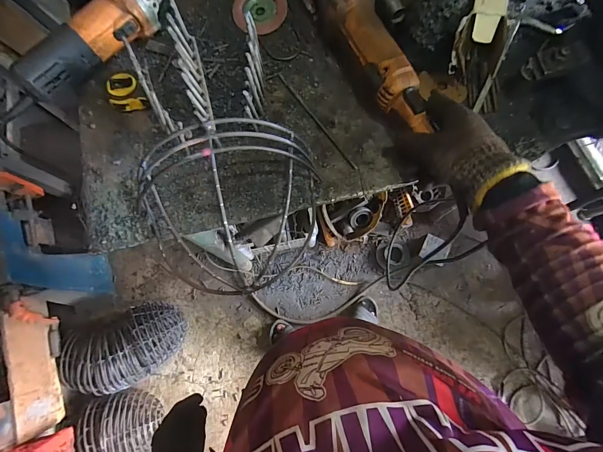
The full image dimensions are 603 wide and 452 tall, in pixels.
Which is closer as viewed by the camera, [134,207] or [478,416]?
[478,416]

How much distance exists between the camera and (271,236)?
1.172m

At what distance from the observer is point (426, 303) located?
127.1 cm

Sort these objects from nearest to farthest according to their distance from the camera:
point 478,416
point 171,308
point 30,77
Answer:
point 478,416 < point 30,77 < point 171,308

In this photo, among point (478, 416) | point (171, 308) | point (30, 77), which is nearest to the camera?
point (478, 416)

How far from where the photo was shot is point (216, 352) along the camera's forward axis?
125.3 cm

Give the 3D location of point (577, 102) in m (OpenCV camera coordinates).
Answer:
(0.400, -0.178, 0.460)

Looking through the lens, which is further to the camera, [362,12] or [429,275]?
[429,275]

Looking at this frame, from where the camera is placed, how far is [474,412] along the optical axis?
26.9 centimetres

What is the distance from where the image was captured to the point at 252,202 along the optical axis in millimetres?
451

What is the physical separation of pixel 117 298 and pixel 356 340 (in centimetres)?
128.4

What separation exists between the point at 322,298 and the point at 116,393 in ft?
2.714

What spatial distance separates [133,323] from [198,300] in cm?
25.7

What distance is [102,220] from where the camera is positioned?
438 mm

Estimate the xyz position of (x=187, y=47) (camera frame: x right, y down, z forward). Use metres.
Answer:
(-0.154, -0.241, 0.429)

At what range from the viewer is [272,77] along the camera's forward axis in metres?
0.501

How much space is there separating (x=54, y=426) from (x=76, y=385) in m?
0.148

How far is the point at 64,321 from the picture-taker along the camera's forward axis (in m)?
1.251

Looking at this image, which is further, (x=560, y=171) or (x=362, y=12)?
(x=560, y=171)

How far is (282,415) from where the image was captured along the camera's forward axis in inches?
10.65

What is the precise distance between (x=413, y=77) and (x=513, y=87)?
17.9 centimetres

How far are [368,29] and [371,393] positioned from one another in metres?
0.448

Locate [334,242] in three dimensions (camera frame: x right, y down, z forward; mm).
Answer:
(138, 67, 1314)
